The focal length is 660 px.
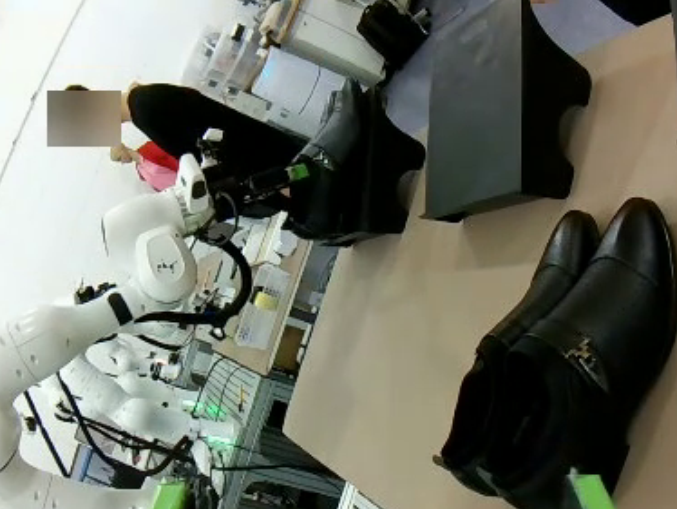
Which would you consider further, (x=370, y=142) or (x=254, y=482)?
(x=254, y=482)

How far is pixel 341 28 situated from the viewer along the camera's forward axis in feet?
13.787

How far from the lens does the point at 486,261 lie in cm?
76.9

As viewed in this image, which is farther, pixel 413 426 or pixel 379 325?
pixel 379 325

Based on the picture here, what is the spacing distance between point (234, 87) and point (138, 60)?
3.060ft

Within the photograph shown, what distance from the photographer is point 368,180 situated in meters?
1.033

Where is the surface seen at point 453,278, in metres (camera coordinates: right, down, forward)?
(0.147, 0.029, 0.829)

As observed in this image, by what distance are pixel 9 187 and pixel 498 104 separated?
187.92 inches

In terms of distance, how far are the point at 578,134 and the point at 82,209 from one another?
474.9 cm

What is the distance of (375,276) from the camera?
107.5 centimetres

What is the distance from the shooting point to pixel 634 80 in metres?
0.614

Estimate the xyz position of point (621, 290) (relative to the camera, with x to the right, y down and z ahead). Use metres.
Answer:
(0.217, 0.025, 0.472)

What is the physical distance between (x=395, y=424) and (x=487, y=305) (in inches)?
8.26

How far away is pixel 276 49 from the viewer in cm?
419.2

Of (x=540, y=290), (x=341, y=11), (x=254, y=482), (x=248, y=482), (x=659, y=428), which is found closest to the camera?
(x=659, y=428)

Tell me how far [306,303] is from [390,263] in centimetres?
112.8

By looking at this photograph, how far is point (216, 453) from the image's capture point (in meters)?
2.074

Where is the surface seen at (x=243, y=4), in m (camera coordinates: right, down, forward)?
(-0.786, -2.070, 5.129)

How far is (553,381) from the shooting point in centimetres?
45.0

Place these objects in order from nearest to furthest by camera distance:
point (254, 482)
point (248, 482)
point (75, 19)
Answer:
point (248, 482) < point (254, 482) < point (75, 19)

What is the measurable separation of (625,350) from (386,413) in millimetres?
457

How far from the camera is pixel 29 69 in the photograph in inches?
180.24

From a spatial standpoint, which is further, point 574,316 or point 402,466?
point 402,466
